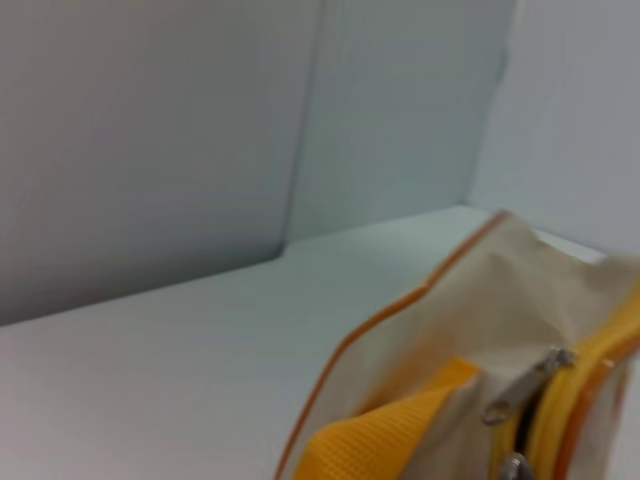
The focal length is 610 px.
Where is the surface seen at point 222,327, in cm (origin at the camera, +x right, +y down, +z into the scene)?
(-5.7, 5.3, 38.3)

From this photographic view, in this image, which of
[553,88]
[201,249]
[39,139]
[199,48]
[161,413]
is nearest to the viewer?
[161,413]

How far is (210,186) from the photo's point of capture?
1.481 feet

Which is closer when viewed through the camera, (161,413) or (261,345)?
(161,413)

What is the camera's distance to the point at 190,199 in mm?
440

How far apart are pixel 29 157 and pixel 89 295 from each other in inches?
4.05

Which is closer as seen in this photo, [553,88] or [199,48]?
[199,48]

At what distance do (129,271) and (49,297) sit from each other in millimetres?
57

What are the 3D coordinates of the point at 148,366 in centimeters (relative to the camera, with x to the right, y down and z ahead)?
(-8.8, 6.6, 32.6)

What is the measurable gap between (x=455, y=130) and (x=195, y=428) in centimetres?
56.6

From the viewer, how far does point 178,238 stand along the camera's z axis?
444 mm

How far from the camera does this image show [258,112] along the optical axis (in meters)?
0.465

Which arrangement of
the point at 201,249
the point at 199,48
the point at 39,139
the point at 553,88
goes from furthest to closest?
the point at 553,88
the point at 201,249
the point at 199,48
the point at 39,139

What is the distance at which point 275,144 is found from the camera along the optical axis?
1.621ft

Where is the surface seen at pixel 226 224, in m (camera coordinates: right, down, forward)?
(-0.068, -0.014, 0.480)

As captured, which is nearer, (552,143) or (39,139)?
(39,139)

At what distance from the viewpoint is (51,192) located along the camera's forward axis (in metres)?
0.352

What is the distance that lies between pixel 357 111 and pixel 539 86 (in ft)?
1.078

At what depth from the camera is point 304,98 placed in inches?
19.80

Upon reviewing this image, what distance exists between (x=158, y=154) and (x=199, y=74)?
0.060 metres

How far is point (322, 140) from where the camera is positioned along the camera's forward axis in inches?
21.35

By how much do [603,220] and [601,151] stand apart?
0.085 metres

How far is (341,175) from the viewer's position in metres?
0.586
